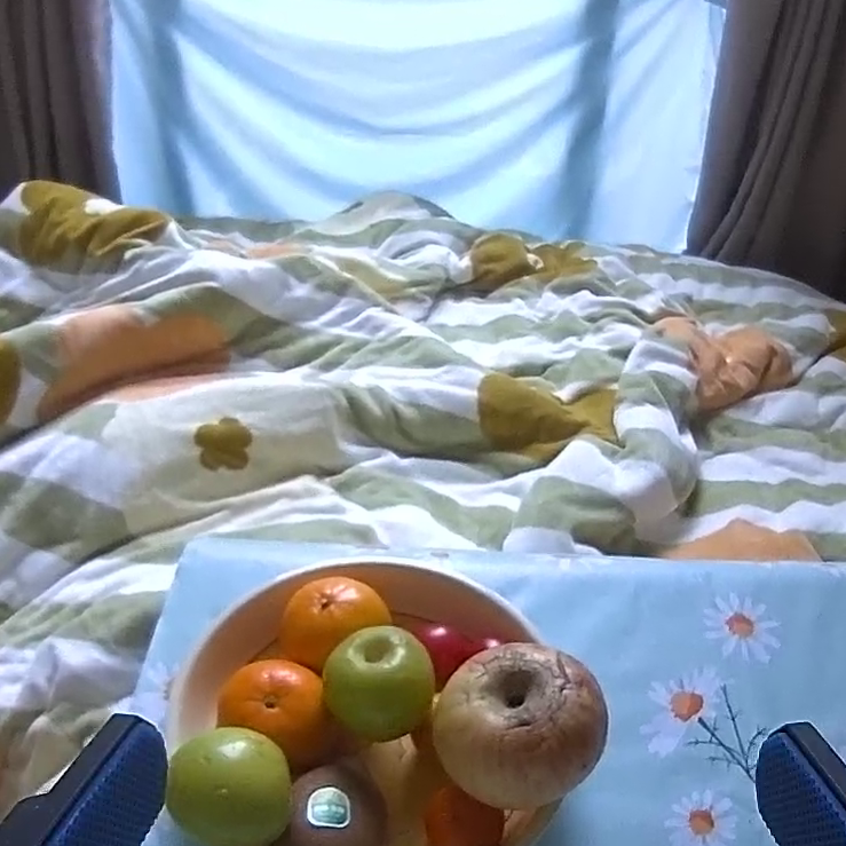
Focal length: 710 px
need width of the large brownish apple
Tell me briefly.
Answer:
Approximately 0.071 m.
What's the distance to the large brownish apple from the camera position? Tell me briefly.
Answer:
0.266 m, roughly.
